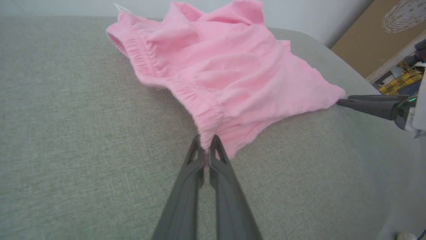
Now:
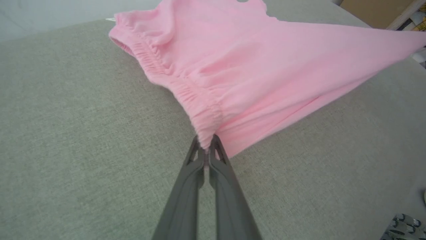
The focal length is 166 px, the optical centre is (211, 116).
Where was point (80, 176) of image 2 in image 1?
[32, 155]
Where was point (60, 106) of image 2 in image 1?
[34, 83]
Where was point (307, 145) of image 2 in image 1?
[282, 164]
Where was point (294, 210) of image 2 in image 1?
[260, 230]
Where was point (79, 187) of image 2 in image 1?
[28, 166]
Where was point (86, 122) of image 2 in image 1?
[56, 102]
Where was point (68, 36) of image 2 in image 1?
[64, 23]
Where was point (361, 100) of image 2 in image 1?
[339, 130]
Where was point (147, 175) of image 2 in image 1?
[107, 166]
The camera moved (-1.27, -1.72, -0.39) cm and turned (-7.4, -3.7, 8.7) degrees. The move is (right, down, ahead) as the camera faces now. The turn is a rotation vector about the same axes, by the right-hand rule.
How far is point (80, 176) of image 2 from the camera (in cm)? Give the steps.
Match in image 1: (32, 155)
Lens distortion: too large to triangulate
Estimated depth ≈ 13.4 cm
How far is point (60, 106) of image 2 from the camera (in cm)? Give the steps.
Match in image 1: (34, 83)
Lens distortion: too large to triangulate
Estimated depth ≈ 16.5 cm
